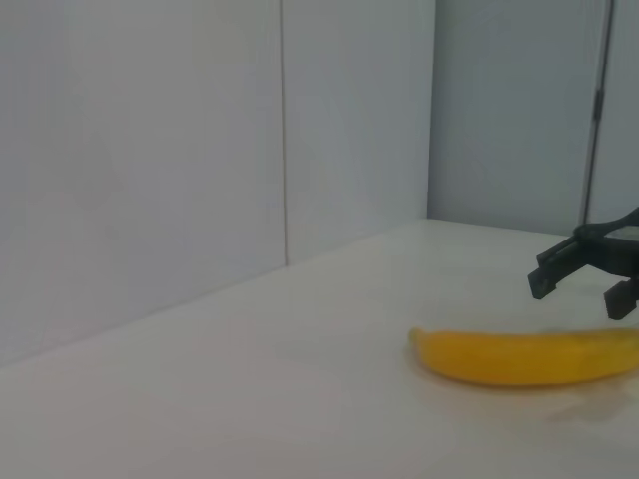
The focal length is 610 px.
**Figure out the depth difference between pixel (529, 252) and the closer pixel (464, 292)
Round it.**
About 0.15 m

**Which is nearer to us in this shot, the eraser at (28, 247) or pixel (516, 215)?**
This photo doesn't show any eraser.

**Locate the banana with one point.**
(519, 357)

